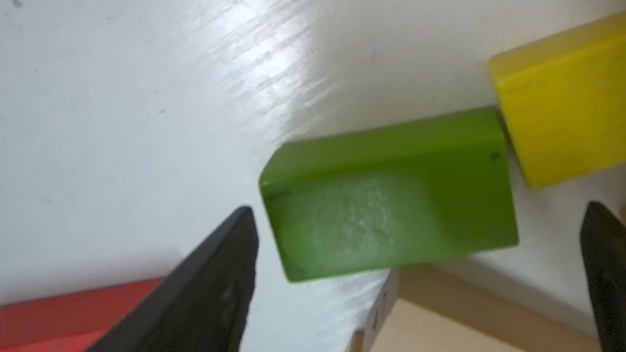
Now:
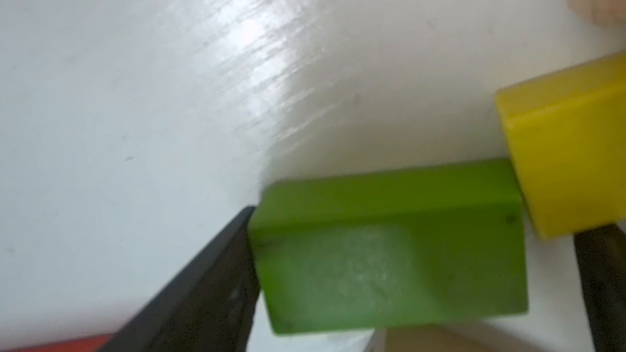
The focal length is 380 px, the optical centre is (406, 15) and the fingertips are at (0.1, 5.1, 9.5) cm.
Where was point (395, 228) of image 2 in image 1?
[394, 173]
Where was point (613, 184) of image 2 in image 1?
[595, 135]
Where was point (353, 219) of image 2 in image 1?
[357, 166]
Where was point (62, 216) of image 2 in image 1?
[98, 167]
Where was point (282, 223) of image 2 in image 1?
[292, 174]
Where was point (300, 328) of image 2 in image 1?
[311, 274]
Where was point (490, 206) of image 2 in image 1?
[479, 144]
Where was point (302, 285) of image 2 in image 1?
[311, 232]
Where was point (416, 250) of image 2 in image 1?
[413, 191]
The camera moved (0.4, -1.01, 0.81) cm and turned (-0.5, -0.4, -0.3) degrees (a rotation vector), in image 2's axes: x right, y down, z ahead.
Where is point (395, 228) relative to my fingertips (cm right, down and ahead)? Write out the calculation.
Match in image 1: (394, 173)
Lens distortion: small
Without the rotation = (394, 173) rotated by (0.5, 0.4, 0.3) degrees = (396, 169)
Parallax in y = 169 - 228 = -59 px
Pixels from centre = 169 - 15 = 154 px
Depth = (focal length * move down - pixels from centre * move ahead) / parallax = (380 * (-1.01) - 154 * 0.81) / (-59) = (-383.8 - 124.74) / (-59) = -508.54 / (-59) = 8.6 cm
Right of the camera ~ -0.2 cm
Down from the camera ~ 4.5 cm
Offset = (right, down, depth) - fingertips = (-0.2, 4.5, 8.6) - (0.1, 5.1, 9.5) = (-0.3, -0.6, -0.9) cm
Is that point where the fingertips would close? yes
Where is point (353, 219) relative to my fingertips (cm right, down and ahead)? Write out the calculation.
Match in image 1: (357, 166)
Lens distortion: small
Without the rotation = (357, 166) rotated by (0.5, 0.4, 0.3) degrees = (359, 162)
Parallax in y = 162 - 219 = -57 px
Pixels from centre = 162 - 15 = 147 px
Depth = (focal length * move down - pixels from centre * move ahead) / parallax = (380 * (-1.01) - 147 * 0.81) / (-57) = (-383.8 - 119.07) / (-57) = -502.87 / (-57) = 8.8 cm
Right of the camera ~ -1.2 cm
Down from the camera ~ 4.4 cm
Offset = (right, down, depth) - fingertips = (-1.2, 4.4, 8.8) - (0.1, 5.1, 9.5) = (-1.3, -0.7, -0.7) cm
Is that point where the fingertips would close? yes
